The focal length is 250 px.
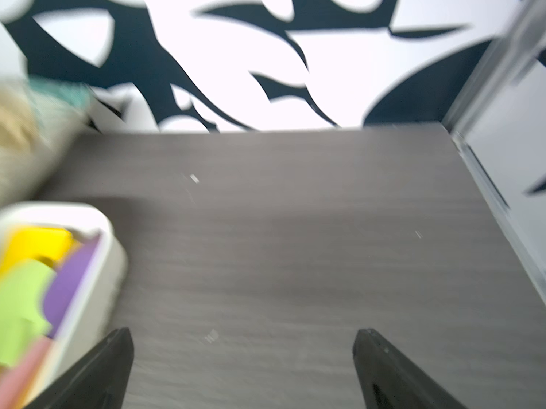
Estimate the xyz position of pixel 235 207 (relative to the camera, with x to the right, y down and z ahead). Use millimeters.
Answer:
(-57, 4, 350)

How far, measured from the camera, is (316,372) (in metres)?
0.238

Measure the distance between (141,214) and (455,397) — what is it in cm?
39.6

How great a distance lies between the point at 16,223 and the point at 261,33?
402 millimetres

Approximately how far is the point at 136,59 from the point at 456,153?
522 millimetres

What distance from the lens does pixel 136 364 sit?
0.239 meters

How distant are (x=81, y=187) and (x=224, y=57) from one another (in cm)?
30.8

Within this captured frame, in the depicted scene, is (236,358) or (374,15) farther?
(374,15)

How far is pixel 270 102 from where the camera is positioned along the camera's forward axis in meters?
0.422

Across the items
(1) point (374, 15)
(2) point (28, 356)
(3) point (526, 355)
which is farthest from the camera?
(1) point (374, 15)

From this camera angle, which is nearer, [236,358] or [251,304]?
[236,358]

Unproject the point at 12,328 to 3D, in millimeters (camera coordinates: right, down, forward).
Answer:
(-271, 120, 231)

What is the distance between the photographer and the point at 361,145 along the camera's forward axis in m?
0.428

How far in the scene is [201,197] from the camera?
0.362 metres

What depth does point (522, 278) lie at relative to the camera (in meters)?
0.292

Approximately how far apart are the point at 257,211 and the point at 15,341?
0.957 feet

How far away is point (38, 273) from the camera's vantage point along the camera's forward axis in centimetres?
25.6

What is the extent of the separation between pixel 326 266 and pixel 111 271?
246 millimetres

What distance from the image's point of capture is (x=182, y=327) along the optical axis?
25.8cm

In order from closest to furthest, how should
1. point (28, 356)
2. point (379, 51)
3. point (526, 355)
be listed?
point (28, 356), point (526, 355), point (379, 51)

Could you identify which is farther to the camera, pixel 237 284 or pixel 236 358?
pixel 237 284

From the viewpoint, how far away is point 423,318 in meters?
0.268

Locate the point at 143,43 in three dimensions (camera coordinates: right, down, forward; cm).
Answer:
(-19.7, -22.8, 35.1)
